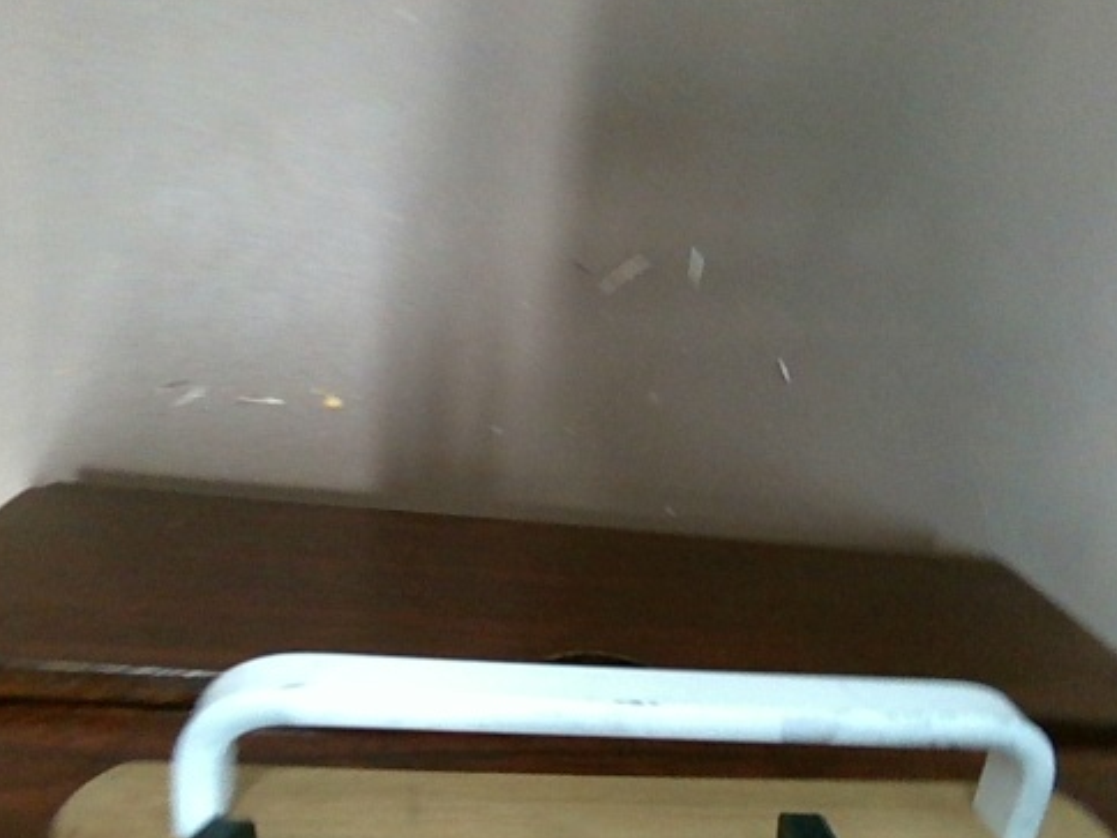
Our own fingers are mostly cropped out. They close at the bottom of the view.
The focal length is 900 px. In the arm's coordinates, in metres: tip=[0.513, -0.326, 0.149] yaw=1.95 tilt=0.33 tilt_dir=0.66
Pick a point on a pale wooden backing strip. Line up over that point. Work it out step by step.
Pale wooden backing strip: at (587, 827)
Where the gripper would land: (514, 835)
Offset right in the picture ≈ 0.014 m
Offset up in the picture ≈ -0.001 m
Picture right, in the arm's axes = (cos(yaw), sin(yaw)) = (cos(1.95), sin(1.95)) = (-0.370, 0.929)
Picture up, in the arm's axes = (-sin(yaw), cos(yaw)) = (-0.929, -0.370)
Move = offset right * picture right + offset up * picture up = 0.014 * (-0.370, 0.929) + (-0.001) * (-0.929, -0.370) = (-0.004, 0.013) m
Target = tip + move = (0.513, -0.326) + (-0.004, 0.013) = (0.509, -0.313) m
Distance to move = sqrt((-0.004)^2 + 0.013^2) = 0.014 m
Lined up to begin with (within 0.02 m)? 0.014 < 0.02, so yes
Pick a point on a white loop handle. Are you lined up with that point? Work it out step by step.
White loop handle: at (610, 707)
Where the gripper would land: (514, 835)
Offset right in the picture ≈ 0.019 m
Offset up in the picture ≈ 0.025 m
Picture right, in the arm's axes = (cos(yaw), sin(yaw)) = (cos(1.95), sin(1.95)) = (-0.370, 0.929)
Picture up, in the arm's axes = (-sin(yaw), cos(yaw)) = (-0.929, -0.370)
Move = offset right * picture right + offset up * picture up = 0.019 * (-0.370, 0.929) + 0.025 * (-0.929, -0.370) = (-0.030, 0.008) m
Target = tip + move = (0.513, -0.326) + (-0.030, 0.008) = (0.483, -0.318) m
Distance to move = sqrt((-0.030)^2 + 0.008^2) = 0.031 m
Lined up (within 0.02 m)? 0.031 >= 0.02, so no
